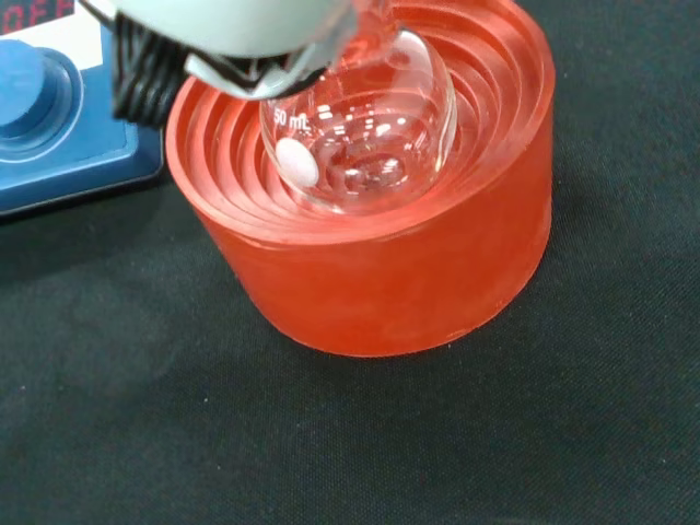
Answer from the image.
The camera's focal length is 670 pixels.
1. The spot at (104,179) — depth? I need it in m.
Approximately 0.216 m.
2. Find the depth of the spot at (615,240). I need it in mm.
Approximately 179 mm.
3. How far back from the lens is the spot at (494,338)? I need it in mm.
Approximately 169 mm.
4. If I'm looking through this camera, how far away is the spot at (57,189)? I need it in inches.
Approximately 8.6 in.
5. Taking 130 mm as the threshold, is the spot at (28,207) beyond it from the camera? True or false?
True.
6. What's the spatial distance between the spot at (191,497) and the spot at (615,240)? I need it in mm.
Approximately 126 mm.
